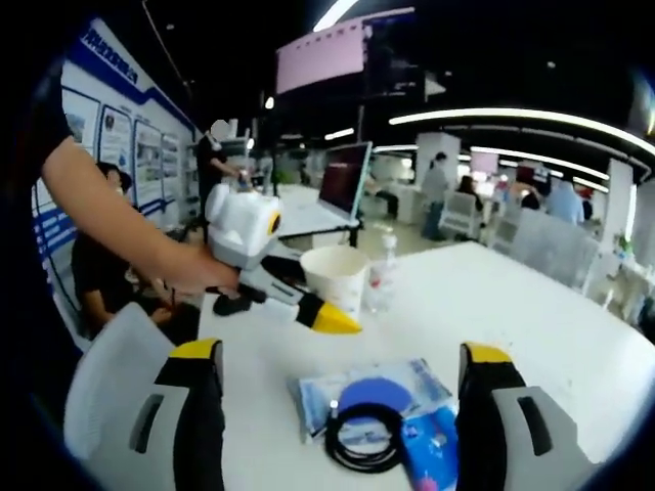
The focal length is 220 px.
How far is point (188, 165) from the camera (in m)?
3.430
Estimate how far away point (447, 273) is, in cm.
65.7
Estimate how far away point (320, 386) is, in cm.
27.8
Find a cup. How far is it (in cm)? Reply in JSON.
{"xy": [335, 270], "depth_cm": 23.6}
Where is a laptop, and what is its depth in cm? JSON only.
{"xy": [335, 209], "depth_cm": 74.0}
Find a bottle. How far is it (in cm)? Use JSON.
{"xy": [381, 291], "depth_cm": 44.8}
